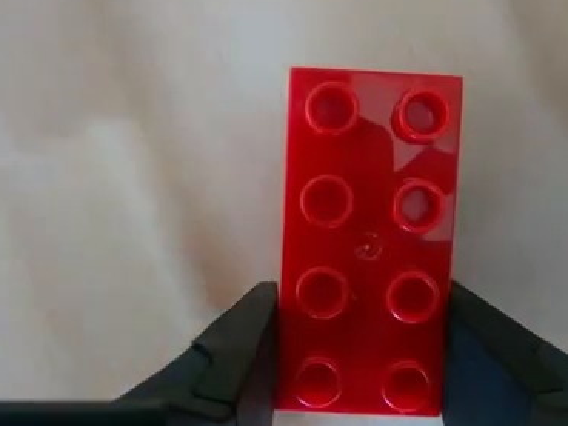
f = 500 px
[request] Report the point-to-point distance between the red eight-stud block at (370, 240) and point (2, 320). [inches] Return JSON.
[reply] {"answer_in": 3.8}
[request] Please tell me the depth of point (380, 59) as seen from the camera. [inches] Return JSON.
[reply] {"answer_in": 4.6}
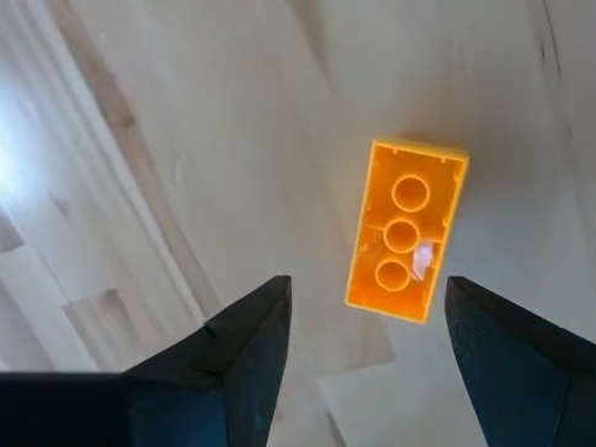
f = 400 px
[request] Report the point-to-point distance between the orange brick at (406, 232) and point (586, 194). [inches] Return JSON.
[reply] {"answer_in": 2.7}
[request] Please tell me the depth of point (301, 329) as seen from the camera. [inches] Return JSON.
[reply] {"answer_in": 7.7}
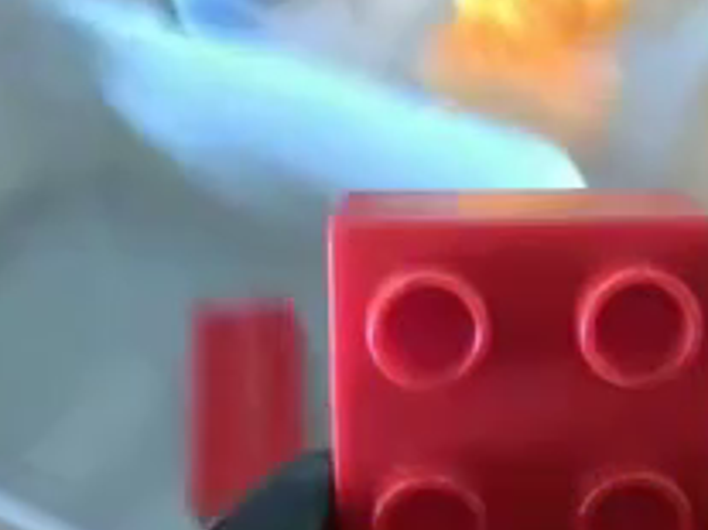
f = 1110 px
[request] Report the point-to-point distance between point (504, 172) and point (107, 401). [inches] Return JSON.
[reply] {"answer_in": 5.2}
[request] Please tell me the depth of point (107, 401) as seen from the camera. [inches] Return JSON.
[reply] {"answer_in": 12.6}
